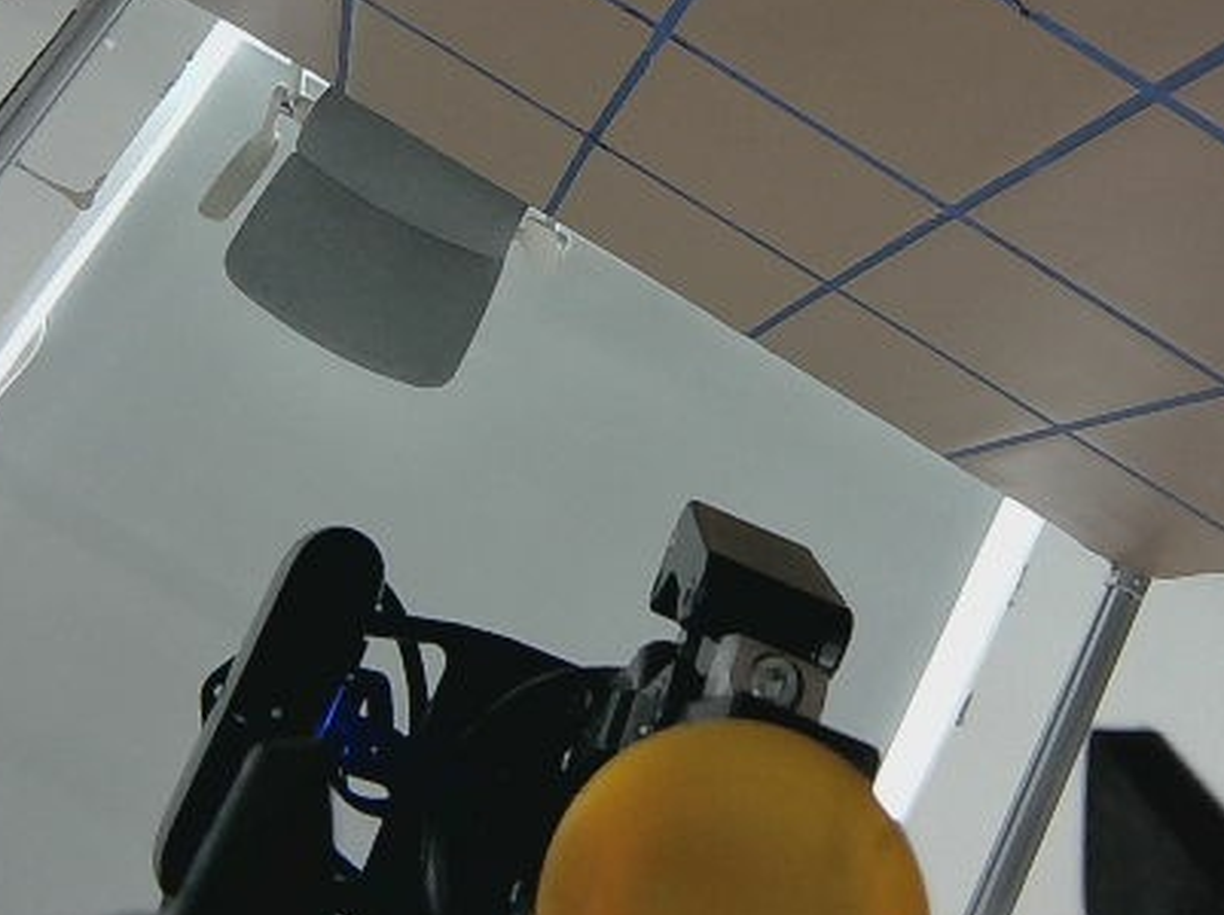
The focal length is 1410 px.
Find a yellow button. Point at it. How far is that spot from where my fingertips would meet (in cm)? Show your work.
Where the fingertips would meet: at (702, 795), depth: about 16.0 cm
Yellow button: at (727, 867), depth: about 16.4 cm
Forward = object depth - fingertip depth = 16.4 - 16.0 = 0.4 cm
Right of the fingertips: about 0.3 cm
Down from the fingertips: about 1.0 cm
Distance = sqrt(forward^2 + right^2 + down^2) = sqrt(0.4^2 + 0.3^2 + 1.0^2) = 1.1 cm
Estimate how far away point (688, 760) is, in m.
0.174
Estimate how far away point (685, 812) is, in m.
0.169
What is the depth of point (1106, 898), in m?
0.141
